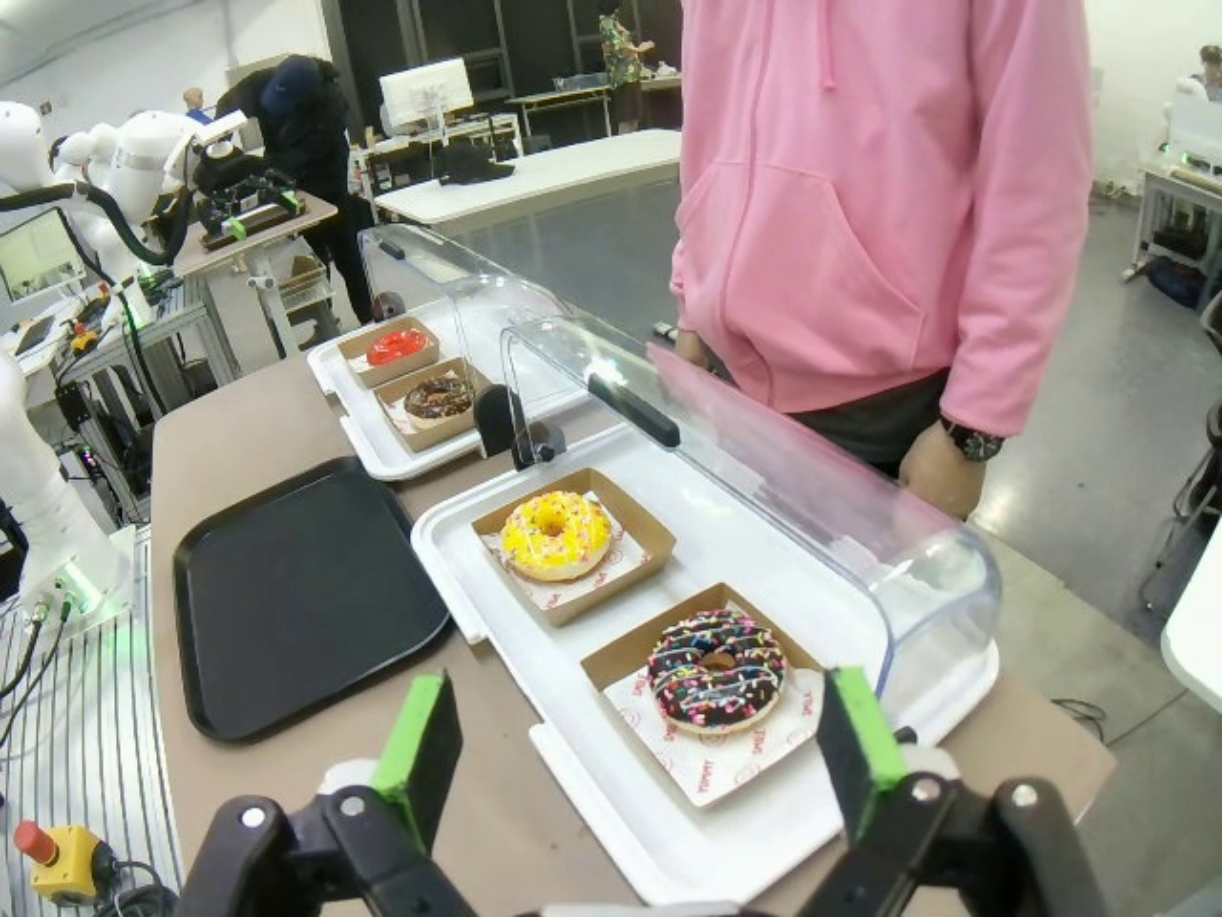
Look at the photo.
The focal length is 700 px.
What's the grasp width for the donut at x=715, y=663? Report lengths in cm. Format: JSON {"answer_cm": 9.2}
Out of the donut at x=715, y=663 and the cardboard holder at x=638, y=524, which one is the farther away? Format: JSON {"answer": "cardboard holder"}
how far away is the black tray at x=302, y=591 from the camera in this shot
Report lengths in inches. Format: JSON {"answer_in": 25.9}
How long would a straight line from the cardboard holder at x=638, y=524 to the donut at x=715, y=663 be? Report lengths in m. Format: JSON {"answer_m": 0.173}
